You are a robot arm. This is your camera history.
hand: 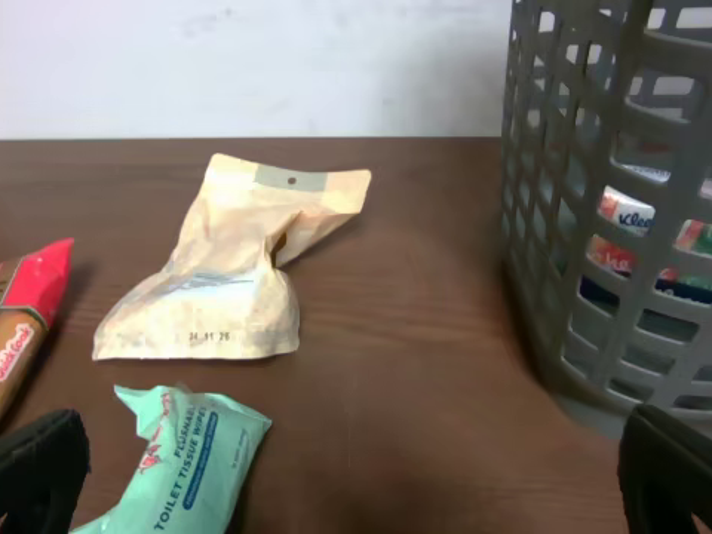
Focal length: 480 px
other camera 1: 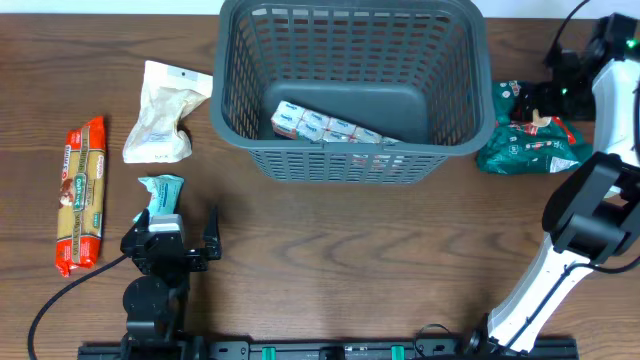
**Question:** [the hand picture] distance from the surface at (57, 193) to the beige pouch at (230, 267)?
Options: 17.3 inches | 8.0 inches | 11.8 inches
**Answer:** 11.8 inches

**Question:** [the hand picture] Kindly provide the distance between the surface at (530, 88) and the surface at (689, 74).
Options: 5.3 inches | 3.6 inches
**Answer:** 5.3 inches

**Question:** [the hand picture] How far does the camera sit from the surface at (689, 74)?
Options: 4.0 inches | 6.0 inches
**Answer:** 6.0 inches

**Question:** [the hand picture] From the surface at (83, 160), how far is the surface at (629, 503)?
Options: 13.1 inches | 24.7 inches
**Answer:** 24.7 inches

